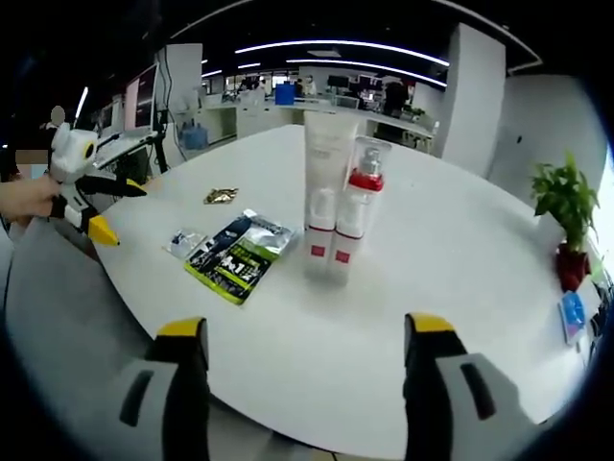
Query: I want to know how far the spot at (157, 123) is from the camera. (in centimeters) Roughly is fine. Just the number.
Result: 47
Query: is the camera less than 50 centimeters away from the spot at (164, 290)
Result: Yes.
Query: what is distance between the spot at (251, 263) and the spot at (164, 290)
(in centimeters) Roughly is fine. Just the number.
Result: 13
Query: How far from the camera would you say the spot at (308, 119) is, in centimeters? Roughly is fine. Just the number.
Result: 20
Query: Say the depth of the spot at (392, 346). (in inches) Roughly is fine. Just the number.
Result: 7
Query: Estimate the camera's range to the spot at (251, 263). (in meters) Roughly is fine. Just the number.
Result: 0.26
